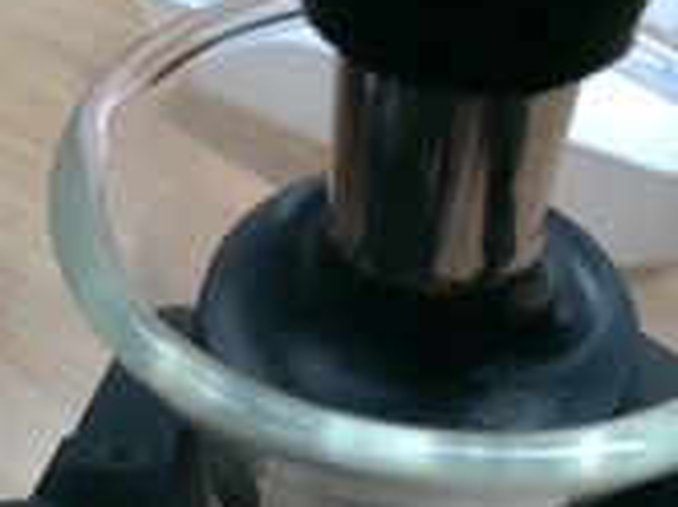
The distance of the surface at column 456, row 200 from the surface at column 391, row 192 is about 0.5 cm.
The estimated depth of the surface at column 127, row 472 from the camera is 7.0 cm.
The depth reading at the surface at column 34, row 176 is 31.0 cm.
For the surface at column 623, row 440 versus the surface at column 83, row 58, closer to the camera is the surface at column 623, row 440.
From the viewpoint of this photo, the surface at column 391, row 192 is 6.3 cm away.
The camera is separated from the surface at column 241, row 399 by 5.6 cm.
